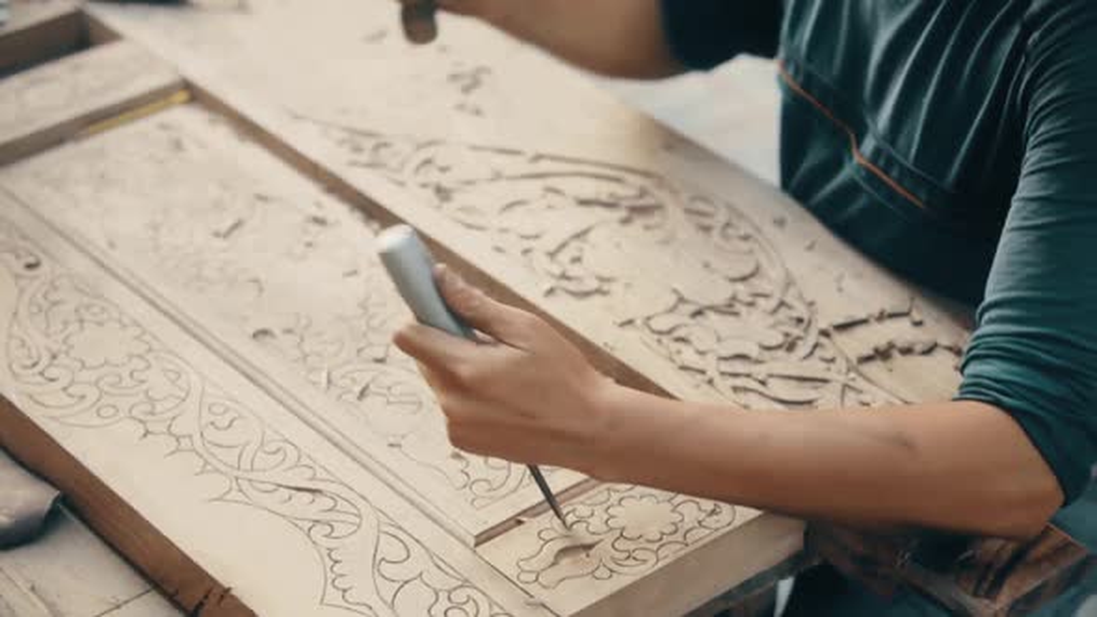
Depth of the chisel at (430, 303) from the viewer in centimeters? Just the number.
116.3
